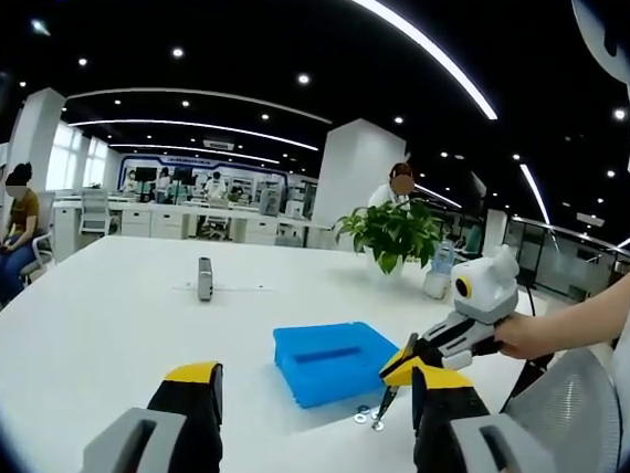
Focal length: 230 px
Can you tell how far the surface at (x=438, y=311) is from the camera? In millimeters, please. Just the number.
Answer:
616
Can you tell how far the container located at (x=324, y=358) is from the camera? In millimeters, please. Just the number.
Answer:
330
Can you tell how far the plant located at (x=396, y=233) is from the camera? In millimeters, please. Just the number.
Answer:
706
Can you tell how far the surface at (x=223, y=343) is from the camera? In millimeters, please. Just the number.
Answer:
325
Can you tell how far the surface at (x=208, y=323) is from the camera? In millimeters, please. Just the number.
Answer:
373
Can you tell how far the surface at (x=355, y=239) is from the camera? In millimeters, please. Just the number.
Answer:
836
